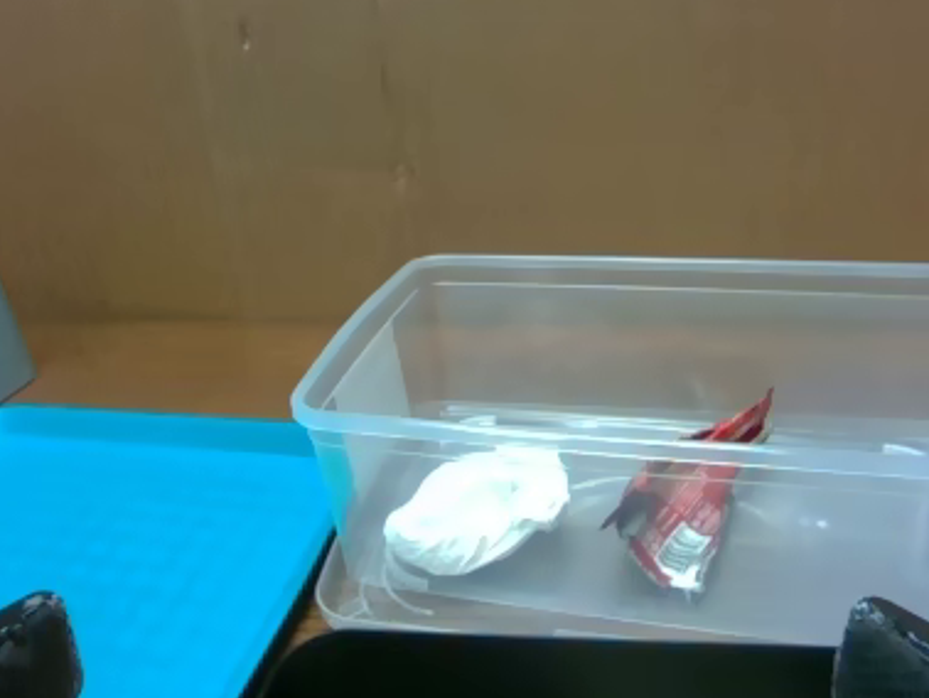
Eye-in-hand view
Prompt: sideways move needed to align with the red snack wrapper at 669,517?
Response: right 8 centimeters

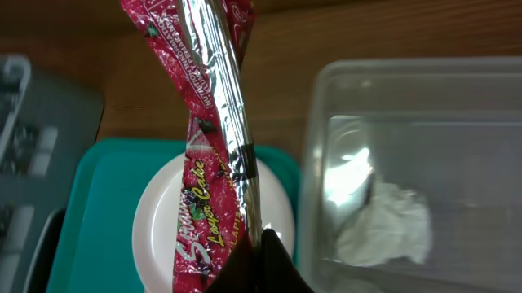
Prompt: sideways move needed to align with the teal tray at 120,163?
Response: left 18 centimeters

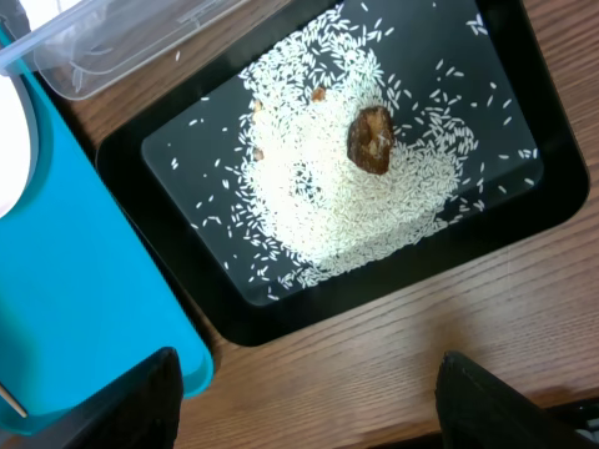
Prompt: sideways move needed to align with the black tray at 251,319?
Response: left 5 centimeters

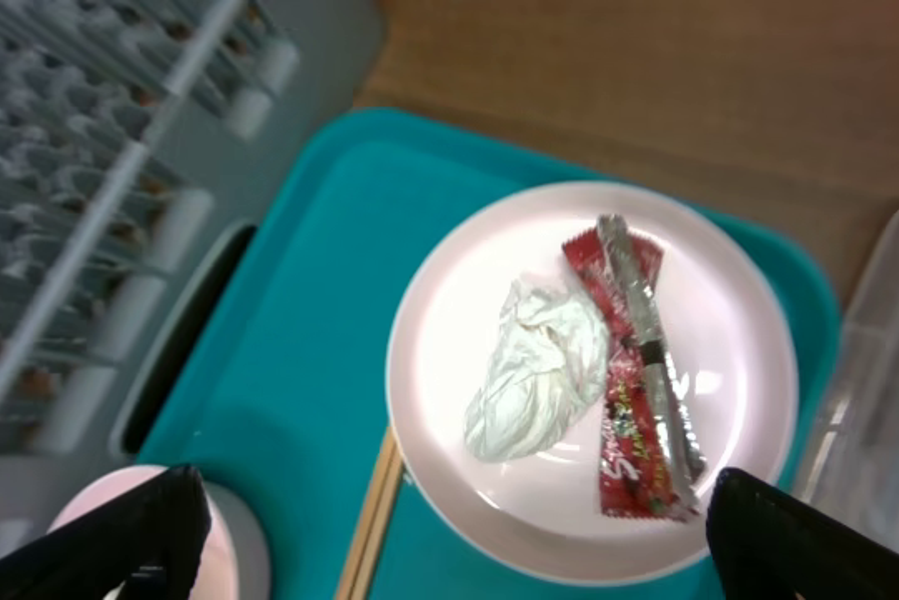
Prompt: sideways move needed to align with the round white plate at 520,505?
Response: right 3 centimeters

